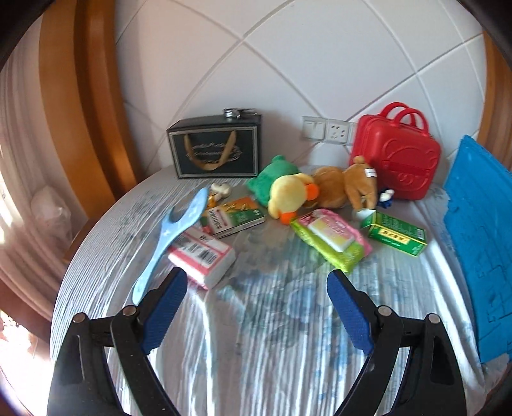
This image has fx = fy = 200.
Q: how long is the thing, the plush near (290, 191)
Measure in inches. A rough figure will do. Write numbers in words.
A: Five inches.
Q: Can you tell me whether the plush near (290, 191) or the black gift bag is closer to the camera?
A: The plush.
Q: what depth is the red case at
Measure in inches. A rough figure will do. Write numbers in words.
A: Sixteen inches.
Q: More than 1 inch wide: is that true of the plush near (290, 191)?
A: Yes.
Q: Can you tell how far the green box is from the camera, in inches? A rough figure will do. Write numbers in words.
A: Fourteen inches.
